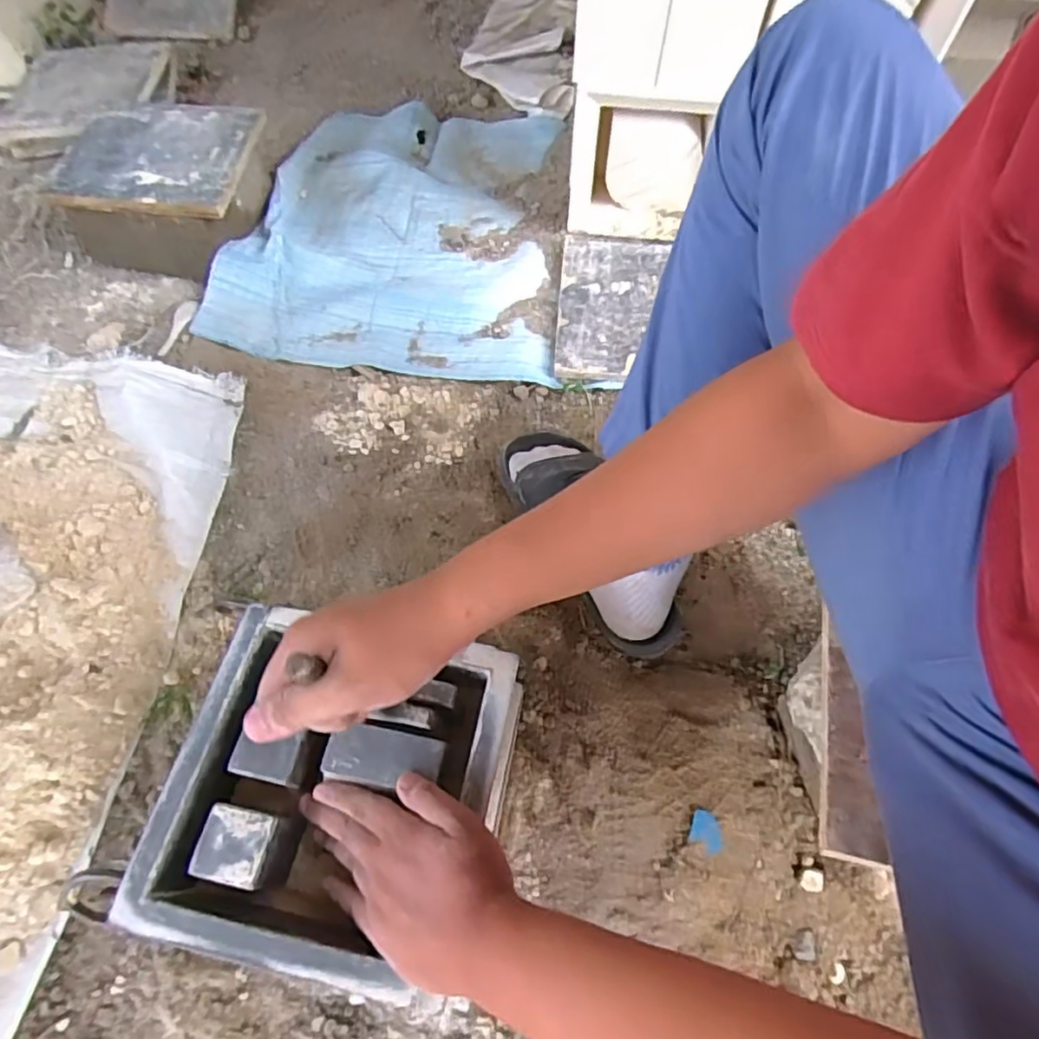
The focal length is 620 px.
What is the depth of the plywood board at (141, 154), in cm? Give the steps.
Edges: (46, 193), (265, 117)
Actual size ≈ 32.5 cm
Size in the image = √((265 - 46)² + (193 - 117)²) = 232 px
Depth = focal length · actual size / size in the image = 620 · 32.5 / 232 = 86.9 cm
